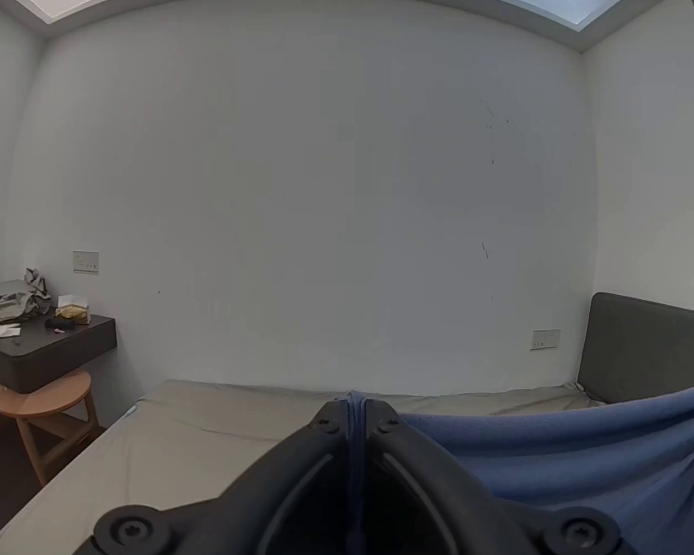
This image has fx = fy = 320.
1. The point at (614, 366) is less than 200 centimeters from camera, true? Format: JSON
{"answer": true}
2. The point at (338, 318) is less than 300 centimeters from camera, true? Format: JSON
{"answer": true}
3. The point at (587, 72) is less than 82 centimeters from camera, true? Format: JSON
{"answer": false}
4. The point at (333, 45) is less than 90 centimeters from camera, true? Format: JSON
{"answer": false}
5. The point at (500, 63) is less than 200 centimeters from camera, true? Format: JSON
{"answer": true}
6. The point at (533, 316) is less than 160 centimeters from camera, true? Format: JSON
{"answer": true}
